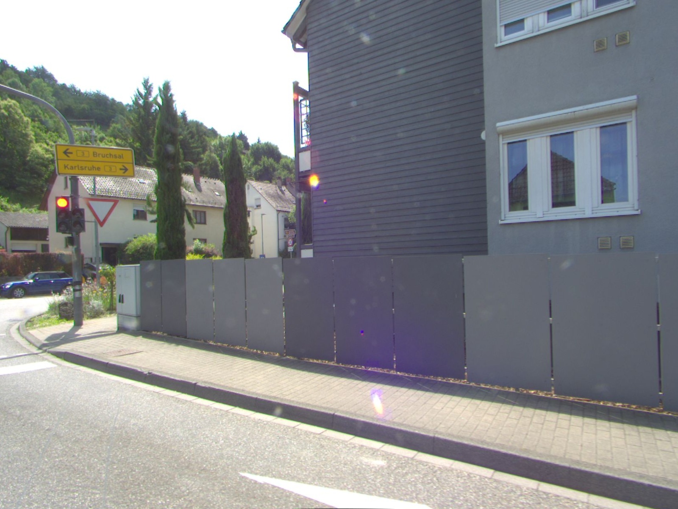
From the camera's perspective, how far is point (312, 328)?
592cm

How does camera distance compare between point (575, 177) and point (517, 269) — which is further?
point (575, 177)

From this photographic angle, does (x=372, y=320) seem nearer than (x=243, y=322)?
Yes

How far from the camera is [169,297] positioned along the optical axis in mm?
8159

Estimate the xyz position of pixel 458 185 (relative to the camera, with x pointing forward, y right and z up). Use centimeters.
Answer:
(806, 231, 128)

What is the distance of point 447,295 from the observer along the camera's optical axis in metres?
4.91

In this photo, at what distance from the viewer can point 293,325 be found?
6.10 metres

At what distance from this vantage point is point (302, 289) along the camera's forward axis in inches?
237

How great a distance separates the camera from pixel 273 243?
171 ft

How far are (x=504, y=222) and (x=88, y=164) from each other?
10019mm

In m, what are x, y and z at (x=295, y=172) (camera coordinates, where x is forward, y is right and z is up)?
(11.82, -1.22, 2.22)

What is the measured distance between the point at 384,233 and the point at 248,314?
11.7ft

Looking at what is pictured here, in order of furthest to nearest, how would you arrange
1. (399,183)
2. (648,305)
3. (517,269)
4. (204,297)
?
(399,183) → (204,297) → (517,269) → (648,305)

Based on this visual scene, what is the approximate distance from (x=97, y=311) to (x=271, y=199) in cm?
4236

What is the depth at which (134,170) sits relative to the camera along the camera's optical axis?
11.2 m

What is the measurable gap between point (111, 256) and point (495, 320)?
37988mm

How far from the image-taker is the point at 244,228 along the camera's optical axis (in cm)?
1236

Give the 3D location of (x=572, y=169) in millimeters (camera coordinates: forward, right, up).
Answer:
(6249, 3493, 1220)

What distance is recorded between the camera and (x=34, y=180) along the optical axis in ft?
196

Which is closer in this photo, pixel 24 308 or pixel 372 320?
pixel 372 320

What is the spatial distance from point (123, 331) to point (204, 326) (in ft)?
8.81

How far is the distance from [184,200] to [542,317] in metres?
8.88

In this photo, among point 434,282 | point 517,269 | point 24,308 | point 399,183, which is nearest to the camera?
point 517,269
